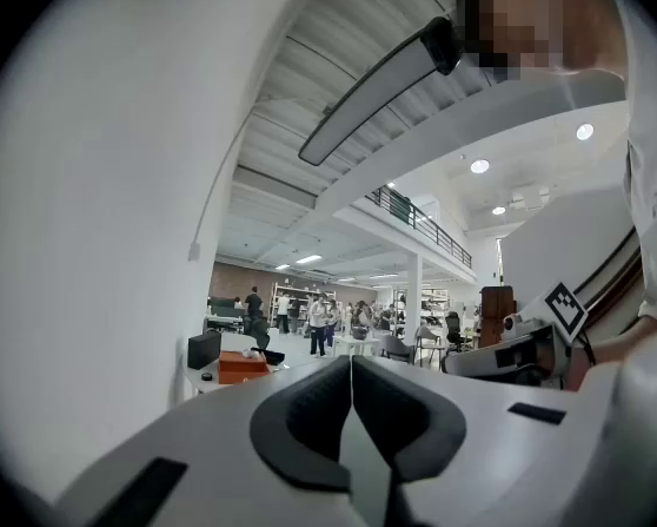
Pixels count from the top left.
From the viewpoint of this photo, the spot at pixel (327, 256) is 487 cm away.
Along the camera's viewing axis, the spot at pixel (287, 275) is 585 cm out.
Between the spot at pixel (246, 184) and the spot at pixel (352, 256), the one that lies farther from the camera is the spot at pixel (352, 256).
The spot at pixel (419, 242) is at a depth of 352 cm.
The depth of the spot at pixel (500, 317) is 57 cm.
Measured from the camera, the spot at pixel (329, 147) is 115 cm away.
